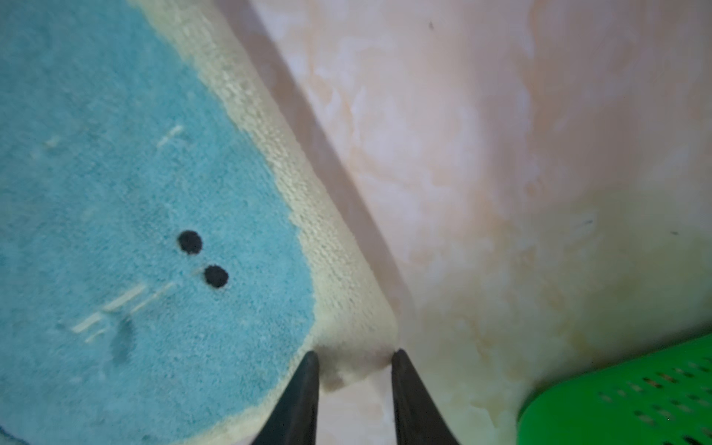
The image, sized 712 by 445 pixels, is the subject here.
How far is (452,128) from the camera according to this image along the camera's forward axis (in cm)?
9.0

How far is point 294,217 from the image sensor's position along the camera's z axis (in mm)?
87

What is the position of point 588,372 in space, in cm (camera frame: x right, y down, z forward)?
(12.8, 7.6, 13.5)

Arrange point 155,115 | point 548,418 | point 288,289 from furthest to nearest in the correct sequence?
point 548,418
point 288,289
point 155,115

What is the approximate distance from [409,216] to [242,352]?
0.083 m

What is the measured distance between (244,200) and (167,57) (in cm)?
4.0

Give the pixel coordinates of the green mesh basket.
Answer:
(635,392)

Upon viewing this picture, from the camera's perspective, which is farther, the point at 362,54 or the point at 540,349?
the point at 540,349

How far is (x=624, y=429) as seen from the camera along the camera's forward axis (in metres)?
0.099

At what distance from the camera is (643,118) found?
0.097 metres

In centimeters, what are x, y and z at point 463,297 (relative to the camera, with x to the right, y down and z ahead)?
(4.9, 3.2, 11.2)

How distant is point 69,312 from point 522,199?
0.549ft

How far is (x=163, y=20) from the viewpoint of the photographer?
64mm

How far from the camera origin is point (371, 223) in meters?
0.097

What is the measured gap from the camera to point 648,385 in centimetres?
11.1

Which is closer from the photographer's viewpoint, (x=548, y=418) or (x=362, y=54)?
(x=362, y=54)

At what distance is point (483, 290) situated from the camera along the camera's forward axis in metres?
0.113

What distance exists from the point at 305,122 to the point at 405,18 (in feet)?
0.143
